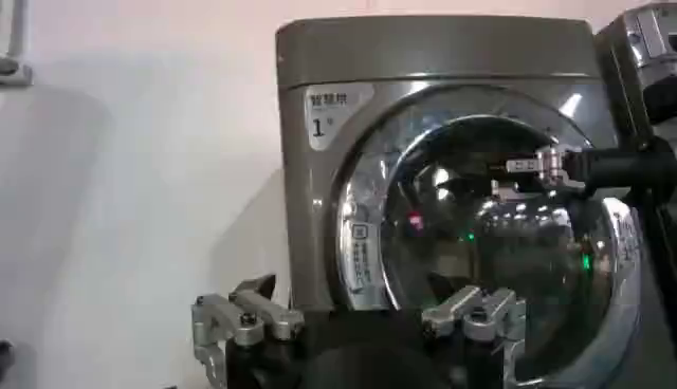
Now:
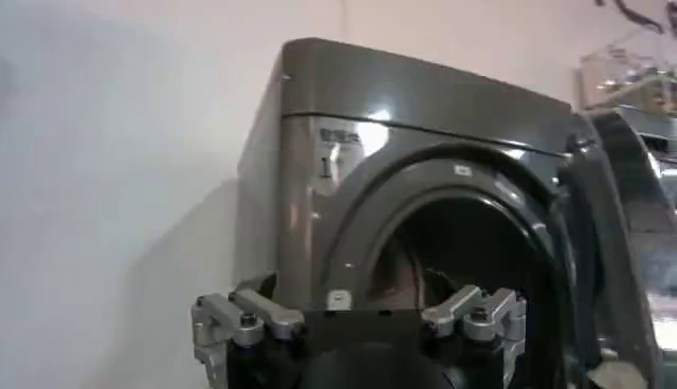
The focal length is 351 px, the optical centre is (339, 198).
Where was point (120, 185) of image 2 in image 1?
[194, 187]
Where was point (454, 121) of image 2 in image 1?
[442, 63]
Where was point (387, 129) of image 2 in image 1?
[373, 84]
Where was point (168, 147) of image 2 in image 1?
[228, 149]
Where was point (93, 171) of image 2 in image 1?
[173, 179]
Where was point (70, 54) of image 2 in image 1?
[144, 88]
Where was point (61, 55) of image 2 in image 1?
[138, 90]
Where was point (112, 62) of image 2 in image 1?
[175, 87]
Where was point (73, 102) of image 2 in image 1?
[151, 125]
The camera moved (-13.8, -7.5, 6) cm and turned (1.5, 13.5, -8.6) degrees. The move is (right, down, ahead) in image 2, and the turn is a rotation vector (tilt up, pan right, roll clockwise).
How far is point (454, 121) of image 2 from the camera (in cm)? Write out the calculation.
In image 1: (442, 63)
Lens distortion: small
Without the rotation = (442, 63) rotated by (-1.5, -13.5, 8.6) degrees = (373, 89)
Shift in x = 373 − 454 = -81 px
Pixels from centre = 373 − 339 = 34 px
Depth = (focal length × move right − pixels from centre × move ahead) / shift = (351 × (-13.8) − 34 × 6) / (-81) = (-4843.8 − 204) / (-81) = -5047.8 / (-81) = 62.3 cm
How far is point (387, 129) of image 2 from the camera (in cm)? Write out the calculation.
In image 1: (373, 84)
Lens distortion: small
Without the rotation = (373, 84) rotated by (-1.5, -13.5, 8.6) degrees = (306, 94)
Shift in x = 306 − 387 = -81 px
Pixels from centre = 306 − 339 = -33 px
Depth = (focal length × move right − pixels from centre × move ahead) / shift = (351 × (-13.8) − (-33) × 6) / (-81) = (-4843.8 − (-198)) / (-81) = -4645.8 / (-81) = 57.4 cm
